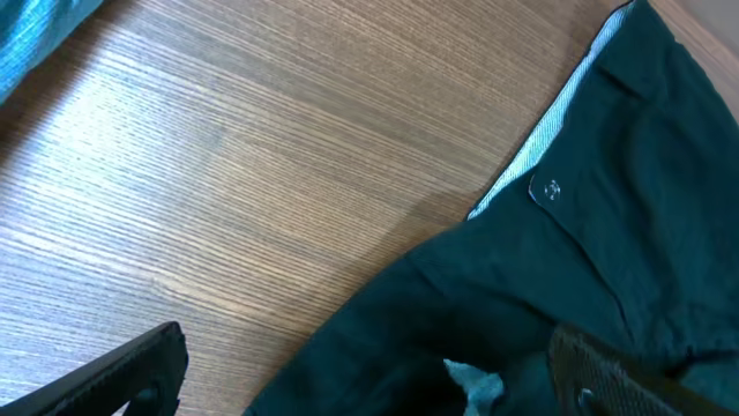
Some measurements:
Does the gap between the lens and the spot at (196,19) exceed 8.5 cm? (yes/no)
yes

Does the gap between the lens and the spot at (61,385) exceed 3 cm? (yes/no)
yes

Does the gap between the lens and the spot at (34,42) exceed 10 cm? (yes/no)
yes

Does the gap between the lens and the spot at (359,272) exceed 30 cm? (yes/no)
no

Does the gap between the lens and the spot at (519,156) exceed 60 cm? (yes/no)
no

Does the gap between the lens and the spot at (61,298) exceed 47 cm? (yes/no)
no

